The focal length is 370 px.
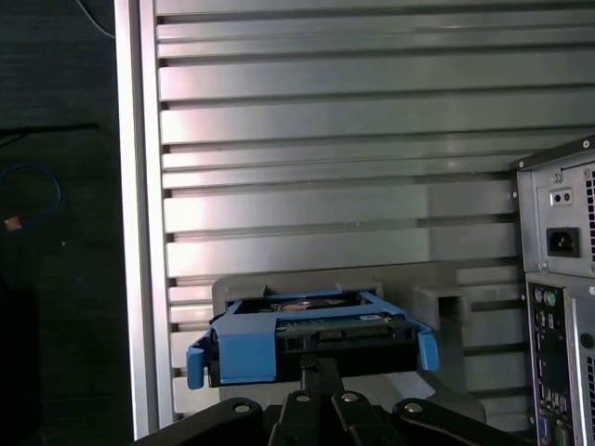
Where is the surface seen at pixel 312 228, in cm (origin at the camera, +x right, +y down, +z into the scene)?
(1.3, 0.0, 33.2)

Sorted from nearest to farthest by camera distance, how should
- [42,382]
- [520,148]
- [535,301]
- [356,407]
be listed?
[356,407], [535,301], [520,148], [42,382]

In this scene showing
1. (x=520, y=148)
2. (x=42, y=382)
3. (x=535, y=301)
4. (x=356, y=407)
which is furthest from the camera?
(x=42, y=382)

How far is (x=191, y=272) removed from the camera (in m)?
0.326

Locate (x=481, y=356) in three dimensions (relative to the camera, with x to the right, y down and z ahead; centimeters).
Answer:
(16.7, 11.7, 33.2)

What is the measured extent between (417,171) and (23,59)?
4.504 feet

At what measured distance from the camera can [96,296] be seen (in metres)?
1.121

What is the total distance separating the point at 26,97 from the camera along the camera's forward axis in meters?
1.153

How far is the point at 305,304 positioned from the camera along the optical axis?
25.9cm

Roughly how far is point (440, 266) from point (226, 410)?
0.273m

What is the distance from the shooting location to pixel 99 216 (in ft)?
3.720

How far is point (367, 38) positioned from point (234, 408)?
336 millimetres

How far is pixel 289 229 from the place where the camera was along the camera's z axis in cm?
33.2

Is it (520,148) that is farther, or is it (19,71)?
(19,71)

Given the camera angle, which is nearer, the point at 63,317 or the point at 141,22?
the point at 141,22

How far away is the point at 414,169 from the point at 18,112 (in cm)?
131.9

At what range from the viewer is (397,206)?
33.4cm

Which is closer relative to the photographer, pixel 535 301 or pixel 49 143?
pixel 535 301

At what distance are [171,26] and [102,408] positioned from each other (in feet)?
3.843

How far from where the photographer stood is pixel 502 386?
1.088ft

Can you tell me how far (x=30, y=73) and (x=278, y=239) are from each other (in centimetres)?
127.8

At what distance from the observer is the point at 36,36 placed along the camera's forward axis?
116.4cm

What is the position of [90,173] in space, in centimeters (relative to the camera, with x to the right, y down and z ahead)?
(-64.8, -17.0, 114.1)
